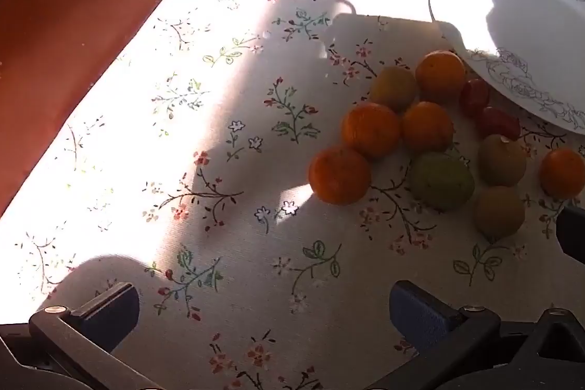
If the floral cloth near (x=170, y=186) were dragged vertically to the bottom of the photo, would the bottom-right quarter contain it?
No.
Once the photo is flipped top to bottom, which side of the frame holds the green fruit near (x=442, y=181), left or right?
Right.
